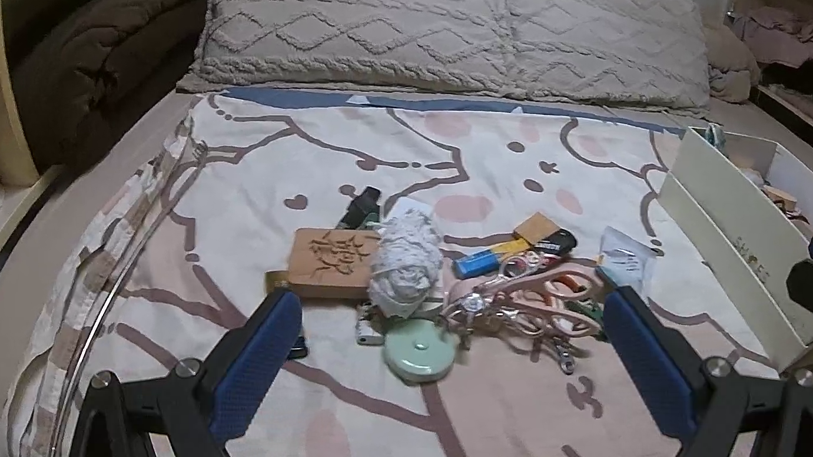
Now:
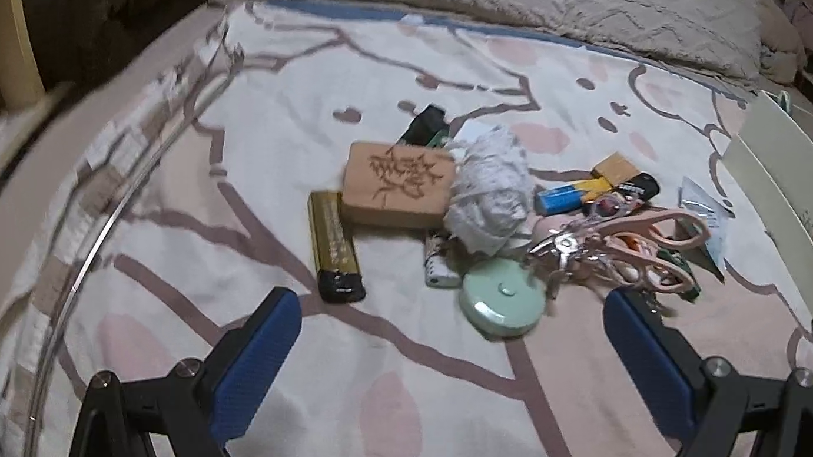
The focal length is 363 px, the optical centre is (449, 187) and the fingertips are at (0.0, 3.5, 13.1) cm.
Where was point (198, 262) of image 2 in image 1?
[181, 330]
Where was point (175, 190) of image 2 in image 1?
[159, 272]
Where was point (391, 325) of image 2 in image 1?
[327, 375]
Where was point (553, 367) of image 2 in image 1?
[463, 406]
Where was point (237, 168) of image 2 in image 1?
[207, 253]
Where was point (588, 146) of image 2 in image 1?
[512, 210]
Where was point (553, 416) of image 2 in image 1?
[461, 444]
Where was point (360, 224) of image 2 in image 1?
[304, 297]
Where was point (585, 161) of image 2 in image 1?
[507, 224]
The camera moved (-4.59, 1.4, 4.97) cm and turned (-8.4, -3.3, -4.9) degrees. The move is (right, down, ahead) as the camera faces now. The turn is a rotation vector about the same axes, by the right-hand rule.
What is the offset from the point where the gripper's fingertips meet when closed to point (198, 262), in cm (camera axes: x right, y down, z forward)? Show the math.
Match in image 1: (181, 330)
Lens distortion: too large to triangulate
Estimated depth ≈ 16.1 cm
Right of the camera ≈ -13.8 cm
Down from the camera ≈ 4.2 cm
From the fingertips = (right, down, depth) − fingertips = (-13.8, 4.2, 16.1) − (0.0, 3.5, 13.1) = (-13.8, 0.7, 3.0) cm
Would the fingertips close on that exact spot? no
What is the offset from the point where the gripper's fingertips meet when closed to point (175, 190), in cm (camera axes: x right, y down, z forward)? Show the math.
Match in image 1: (159, 272)
Lens distortion: too large to triangulate
Estimated depth ≈ 18.6 cm
Right of the camera ≈ -17.9 cm
Down from the camera ≈ 0.2 cm
From the fingertips = (right, down, depth) − fingertips = (-17.9, 0.2, 18.6) − (0.0, 3.5, 13.1) = (-17.9, -3.3, 5.5) cm
Would the fingertips close on that exact spot? no
